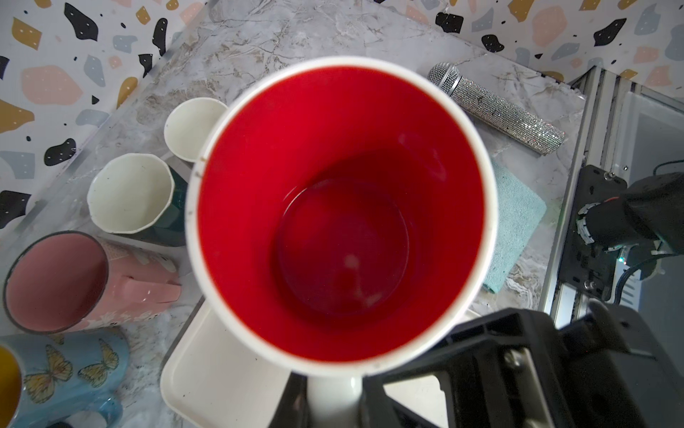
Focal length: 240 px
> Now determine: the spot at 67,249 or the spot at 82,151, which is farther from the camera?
The spot at 82,151
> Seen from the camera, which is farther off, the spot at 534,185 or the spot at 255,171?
The spot at 534,185
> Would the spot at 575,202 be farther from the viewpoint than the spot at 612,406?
Yep
